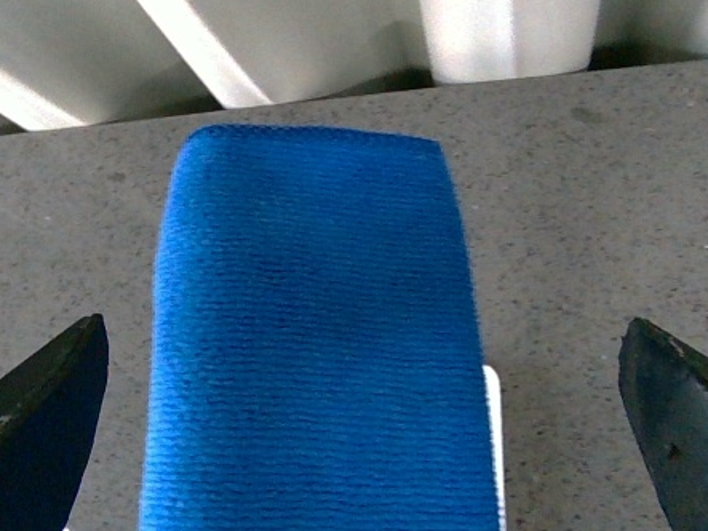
Q: Am I supposed to move up or down in my camera frame to point at the towel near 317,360?
[A] up
[B] down
A: B
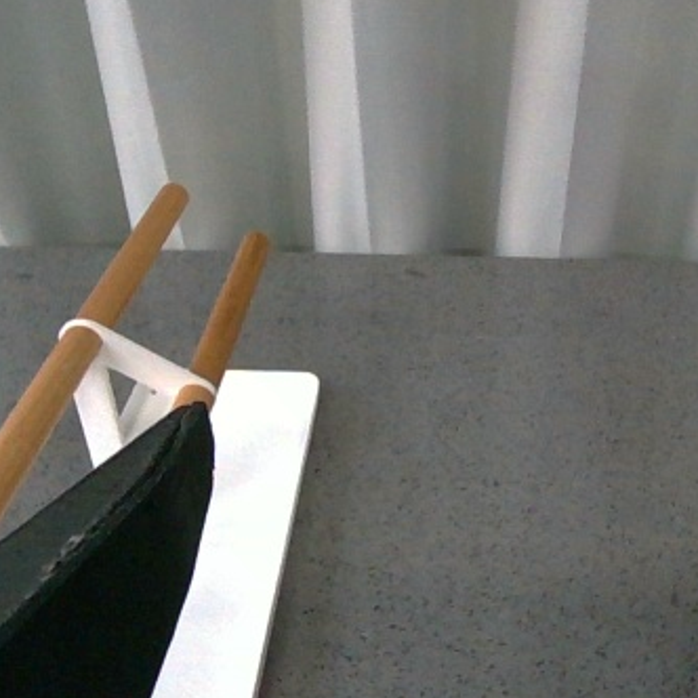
Q: Am I supposed to move up or down in my camera frame to point at the white board near 249,537?
[A] down
[B] up
A: A
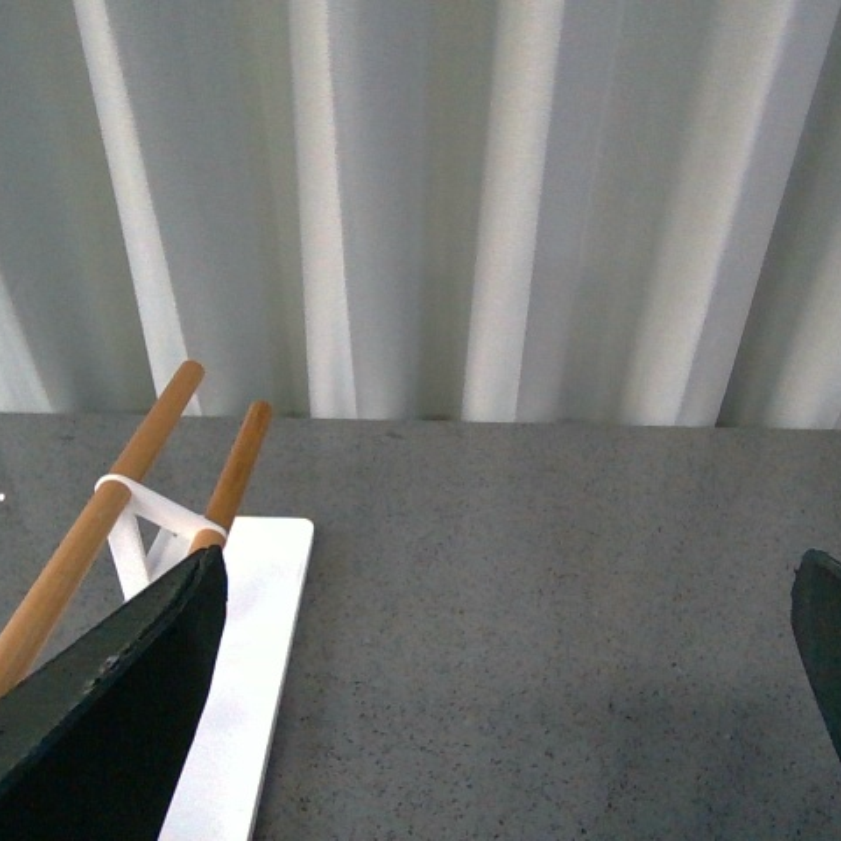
Q: Am I supposed to move up or down in my camera frame to point at the white board near 256,666?
[A] up
[B] down
A: B
